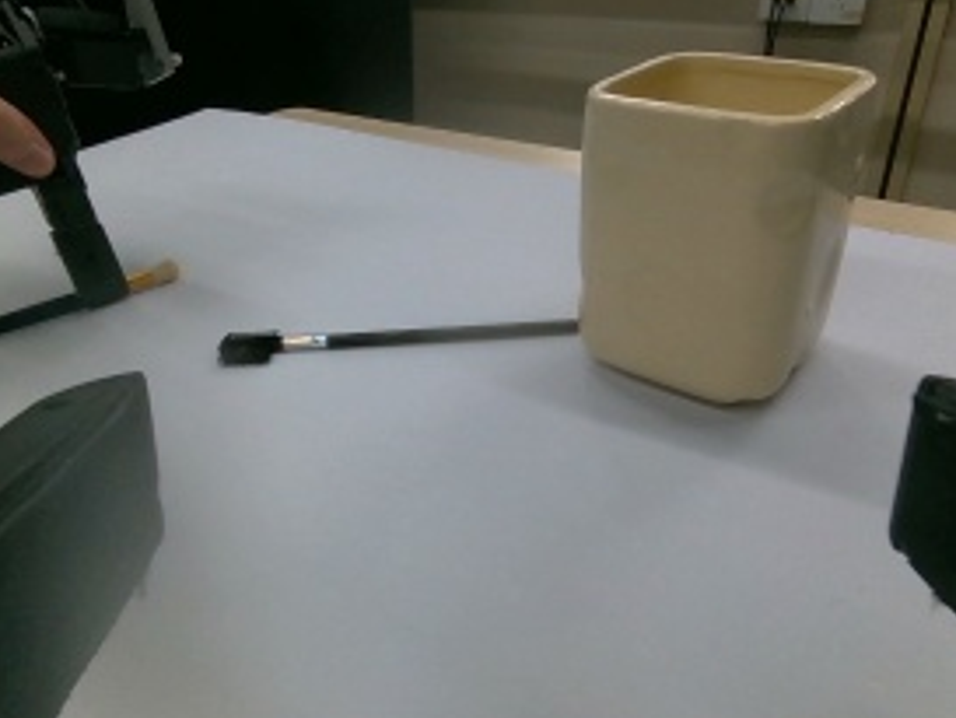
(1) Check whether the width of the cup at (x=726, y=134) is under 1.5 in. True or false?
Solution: false
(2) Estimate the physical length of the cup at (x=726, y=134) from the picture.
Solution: Around 13.4 cm, longest side.
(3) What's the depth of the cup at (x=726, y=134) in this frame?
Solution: Its depth is about 23.2 cm.
